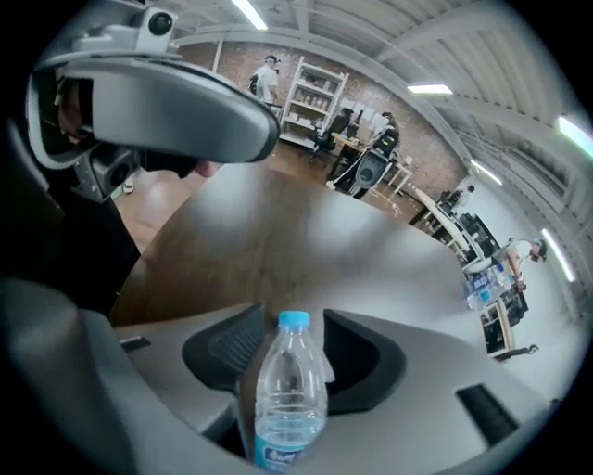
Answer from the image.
[request] In this picture, how far from the camera is the dark table at (306,233)?
[reply] 26.8 cm
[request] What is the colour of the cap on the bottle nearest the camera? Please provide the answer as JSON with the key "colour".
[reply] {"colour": "blue"}
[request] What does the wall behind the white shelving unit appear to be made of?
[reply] The wall appears to be made of brick.
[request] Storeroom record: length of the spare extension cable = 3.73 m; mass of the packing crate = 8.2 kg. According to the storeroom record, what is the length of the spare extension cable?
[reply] The spare extension cable is recorded as being 3.73 m long.
[request] Need depth of the point at (390,126) from the camera.
[reply] 127.8 cm
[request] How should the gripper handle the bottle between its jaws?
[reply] The gripper should hold the bottle upright with gentle, even pressure so that its thin wall is not crushed.
[request] Out of the point at (321,216) and the point at (241,255), which one is the farther away?
[reply] the point at (321,216)
